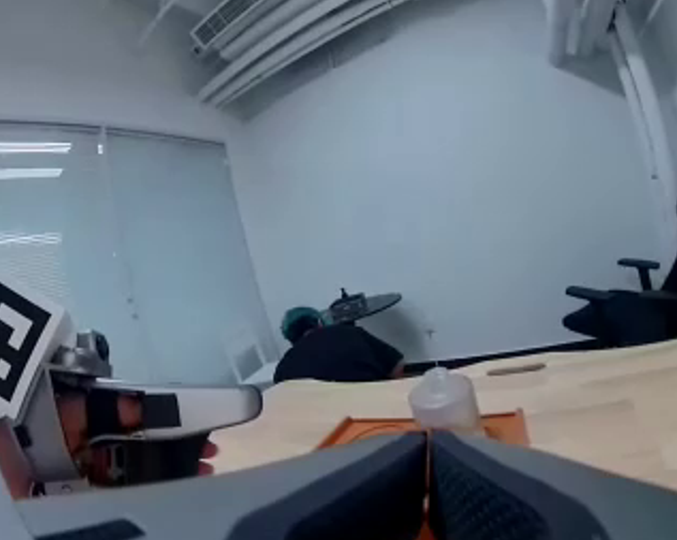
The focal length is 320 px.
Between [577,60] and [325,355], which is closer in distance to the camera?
[325,355]

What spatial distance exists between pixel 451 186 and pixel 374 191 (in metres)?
0.572

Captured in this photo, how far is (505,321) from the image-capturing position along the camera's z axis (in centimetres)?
196.1

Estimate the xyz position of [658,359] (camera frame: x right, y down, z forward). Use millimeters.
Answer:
(517, 155, 354)

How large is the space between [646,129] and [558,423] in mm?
1682

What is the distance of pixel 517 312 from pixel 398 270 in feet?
2.966

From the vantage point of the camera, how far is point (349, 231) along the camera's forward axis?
2478mm

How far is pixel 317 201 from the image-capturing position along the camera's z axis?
259.0 cm

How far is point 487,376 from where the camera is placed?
570 millimetres

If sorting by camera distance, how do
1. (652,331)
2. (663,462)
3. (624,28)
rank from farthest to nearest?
(624,28)
(652,331)
(663,462)

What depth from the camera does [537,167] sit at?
1.692 m

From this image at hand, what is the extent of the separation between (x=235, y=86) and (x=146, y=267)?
1548 mm

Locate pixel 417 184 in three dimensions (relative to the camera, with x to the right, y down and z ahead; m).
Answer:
(0.529, -0.597, 2.141)

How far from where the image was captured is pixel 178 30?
2.469 meters

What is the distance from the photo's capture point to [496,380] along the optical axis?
53.7cm

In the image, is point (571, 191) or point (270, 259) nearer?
point (571, 191)

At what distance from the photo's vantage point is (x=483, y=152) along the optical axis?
6.120 ft

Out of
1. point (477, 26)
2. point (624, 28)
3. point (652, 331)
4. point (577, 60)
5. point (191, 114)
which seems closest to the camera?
point (652, 331)

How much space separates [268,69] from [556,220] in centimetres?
239.4

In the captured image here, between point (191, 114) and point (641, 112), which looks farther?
point (191, 114)

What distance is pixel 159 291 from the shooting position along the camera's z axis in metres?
2.220

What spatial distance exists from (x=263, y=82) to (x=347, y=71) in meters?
0.902

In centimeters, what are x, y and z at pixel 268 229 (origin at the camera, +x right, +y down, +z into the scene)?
(-62.0, -35.1, 288.4)
